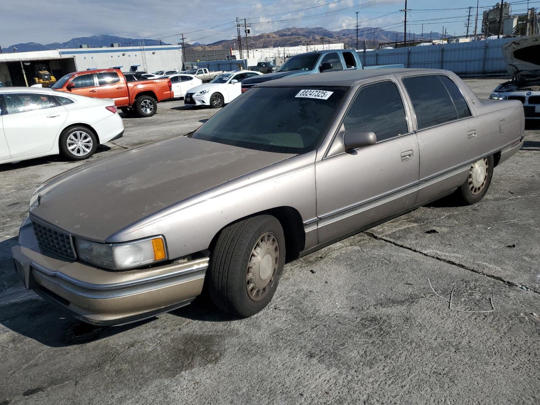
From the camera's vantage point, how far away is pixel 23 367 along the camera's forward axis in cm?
260

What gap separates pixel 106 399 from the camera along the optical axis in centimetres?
232

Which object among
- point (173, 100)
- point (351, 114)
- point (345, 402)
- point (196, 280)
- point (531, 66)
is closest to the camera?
point (345, 402)

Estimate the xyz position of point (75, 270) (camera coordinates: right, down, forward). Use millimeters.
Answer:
(-1129, 395, 2518)

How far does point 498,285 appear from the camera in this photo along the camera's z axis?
10.6ft

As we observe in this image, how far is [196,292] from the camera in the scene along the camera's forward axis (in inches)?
104

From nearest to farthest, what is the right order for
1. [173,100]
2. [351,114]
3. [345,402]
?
[345,402] → [351,114] → [173,100]

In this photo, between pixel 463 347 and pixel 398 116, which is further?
pixel 398 116

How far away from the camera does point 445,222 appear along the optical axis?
178 inches

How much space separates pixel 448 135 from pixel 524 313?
6.13 feet

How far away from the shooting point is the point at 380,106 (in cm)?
371

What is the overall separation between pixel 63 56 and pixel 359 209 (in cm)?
5380

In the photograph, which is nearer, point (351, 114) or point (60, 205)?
point (60, 205)

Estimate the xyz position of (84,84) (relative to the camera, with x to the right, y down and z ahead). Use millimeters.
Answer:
(-6268, -3977, 14641)

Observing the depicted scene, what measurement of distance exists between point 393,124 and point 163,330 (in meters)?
2.49

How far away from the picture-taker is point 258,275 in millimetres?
2893

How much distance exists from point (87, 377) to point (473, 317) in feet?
7.99

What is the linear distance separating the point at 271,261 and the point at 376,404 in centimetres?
114

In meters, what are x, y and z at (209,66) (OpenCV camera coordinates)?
(-8.72, -19.51, 62.06)

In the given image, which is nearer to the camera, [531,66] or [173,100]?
[531,66]

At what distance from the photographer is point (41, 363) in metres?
2.63

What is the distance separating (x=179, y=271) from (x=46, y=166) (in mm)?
6708

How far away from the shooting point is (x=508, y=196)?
5.25m
